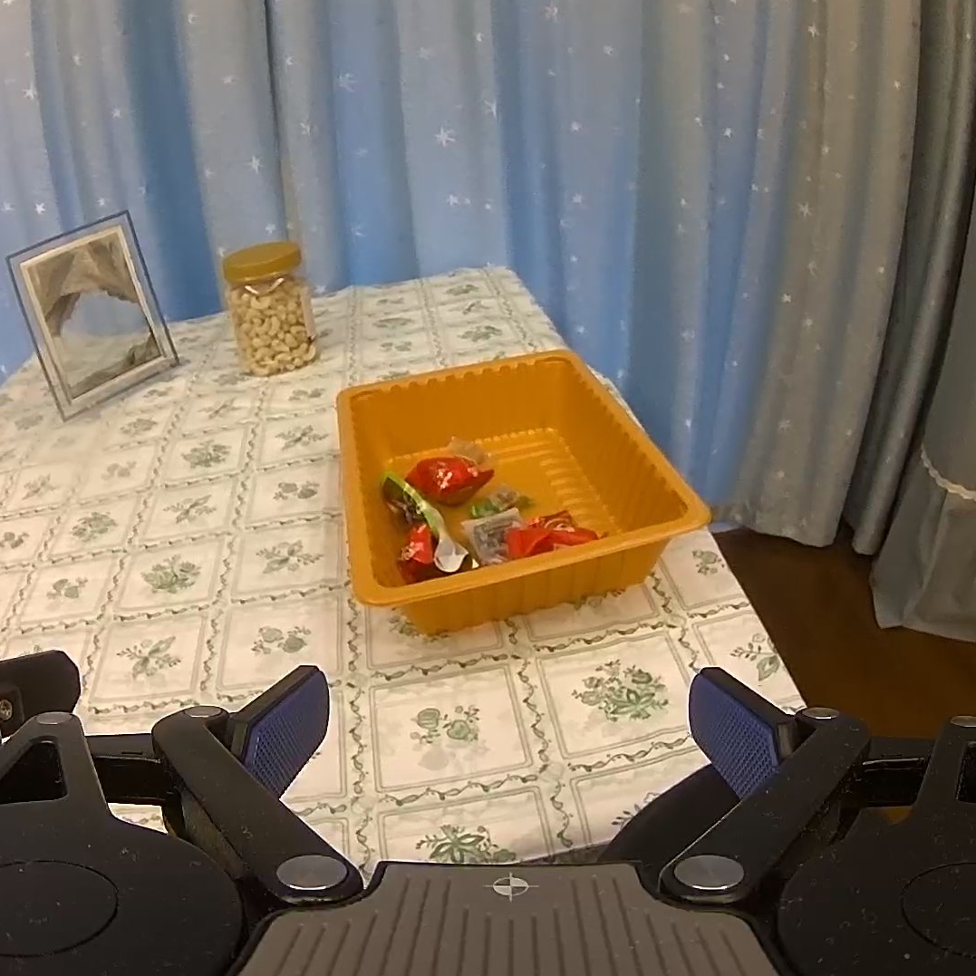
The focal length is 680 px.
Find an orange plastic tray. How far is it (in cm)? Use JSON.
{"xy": [564, 441], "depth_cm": 58.9}
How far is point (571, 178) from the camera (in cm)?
101.6
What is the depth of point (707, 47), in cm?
82.4
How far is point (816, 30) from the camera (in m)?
0.90
